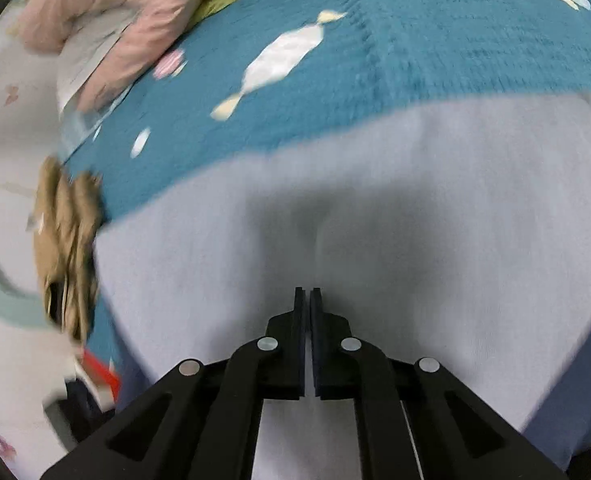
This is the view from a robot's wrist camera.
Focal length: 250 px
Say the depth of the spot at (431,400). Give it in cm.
5.2cm

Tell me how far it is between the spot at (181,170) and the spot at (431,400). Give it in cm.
25.7cm

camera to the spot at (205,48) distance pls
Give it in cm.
26.5cm

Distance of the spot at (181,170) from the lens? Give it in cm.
22.5cm

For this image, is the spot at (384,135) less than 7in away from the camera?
Yes

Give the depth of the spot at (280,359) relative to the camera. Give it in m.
0.077m

